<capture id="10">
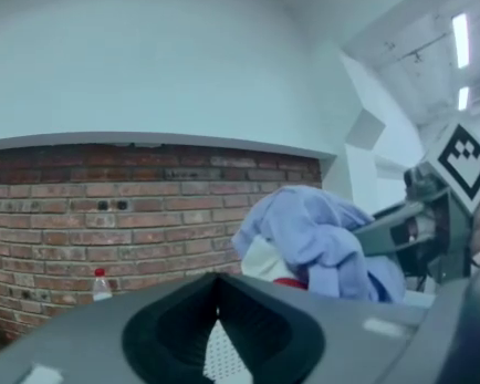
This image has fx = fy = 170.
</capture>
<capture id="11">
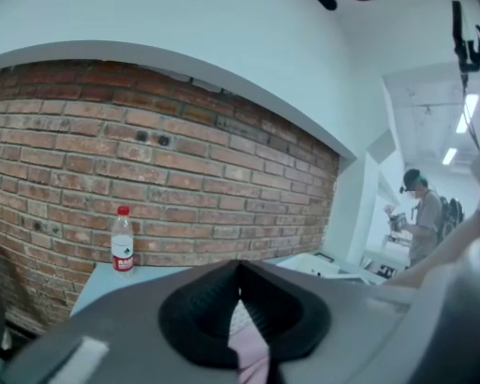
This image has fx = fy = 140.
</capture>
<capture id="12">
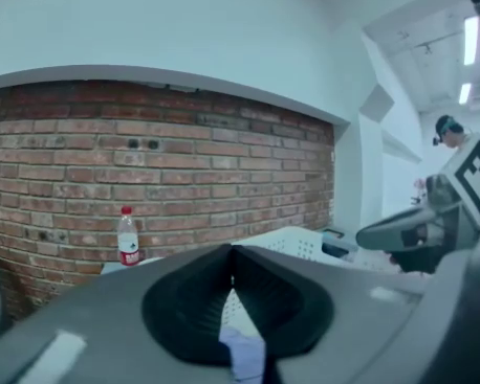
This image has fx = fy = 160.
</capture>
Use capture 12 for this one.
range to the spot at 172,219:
57 cm.
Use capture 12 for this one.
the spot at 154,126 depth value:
49 cm.
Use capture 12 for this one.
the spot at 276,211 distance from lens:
78 cm.
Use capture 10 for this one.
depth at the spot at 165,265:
56 cm.
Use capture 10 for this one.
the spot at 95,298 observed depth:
36 cm.
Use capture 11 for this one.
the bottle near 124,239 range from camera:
32 cm.
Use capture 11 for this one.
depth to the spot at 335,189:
91 cm.
